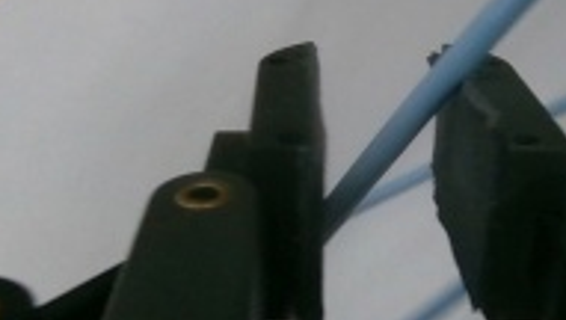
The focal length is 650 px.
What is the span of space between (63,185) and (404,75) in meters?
0.148

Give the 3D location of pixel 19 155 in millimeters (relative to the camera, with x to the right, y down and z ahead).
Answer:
(-112, -2, 285)

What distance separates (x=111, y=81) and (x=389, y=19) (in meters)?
0.126

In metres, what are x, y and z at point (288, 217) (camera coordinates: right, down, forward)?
(0.001, 0.008, 0.089)

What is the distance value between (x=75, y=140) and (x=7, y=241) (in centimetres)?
4.9

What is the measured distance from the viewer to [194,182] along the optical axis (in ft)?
0.281

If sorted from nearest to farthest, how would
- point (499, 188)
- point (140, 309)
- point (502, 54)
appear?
point (140, 309), point (499, 188), point (502, 54)

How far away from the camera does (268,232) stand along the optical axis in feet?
0.293

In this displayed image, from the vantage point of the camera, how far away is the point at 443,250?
230mm

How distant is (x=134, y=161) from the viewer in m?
0.272

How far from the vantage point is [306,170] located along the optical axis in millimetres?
87

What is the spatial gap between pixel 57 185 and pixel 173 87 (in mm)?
63

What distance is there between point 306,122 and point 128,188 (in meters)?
0.187

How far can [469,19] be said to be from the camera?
0.881 ft

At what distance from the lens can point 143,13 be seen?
0.305 m

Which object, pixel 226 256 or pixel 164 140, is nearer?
pixel 226 256

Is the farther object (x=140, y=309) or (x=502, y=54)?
(x=502, y=54)

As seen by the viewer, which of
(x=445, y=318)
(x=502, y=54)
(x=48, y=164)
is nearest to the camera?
(x=445, y=318)

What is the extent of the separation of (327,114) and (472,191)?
0.172 meters

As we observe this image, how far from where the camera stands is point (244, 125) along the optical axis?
0.880ft

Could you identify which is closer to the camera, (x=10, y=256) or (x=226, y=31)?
(x=10, y=256)

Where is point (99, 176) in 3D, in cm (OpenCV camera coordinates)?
(-7.5, 0.7, 27.2)

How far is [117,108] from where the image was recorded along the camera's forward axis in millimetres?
285
